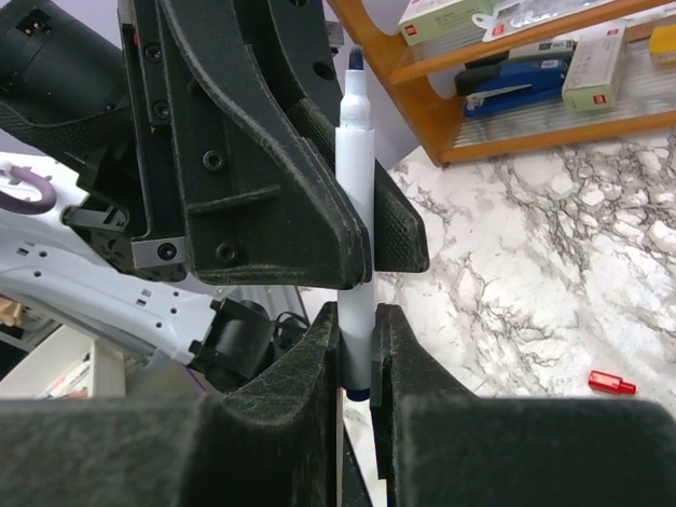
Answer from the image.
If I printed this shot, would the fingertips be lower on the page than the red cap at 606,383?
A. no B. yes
A
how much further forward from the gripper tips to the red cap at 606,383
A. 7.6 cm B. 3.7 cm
A
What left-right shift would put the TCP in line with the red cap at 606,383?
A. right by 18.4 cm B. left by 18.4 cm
A
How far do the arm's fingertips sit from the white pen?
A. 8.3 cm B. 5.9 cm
B
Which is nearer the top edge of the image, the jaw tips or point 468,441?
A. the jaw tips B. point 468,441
A
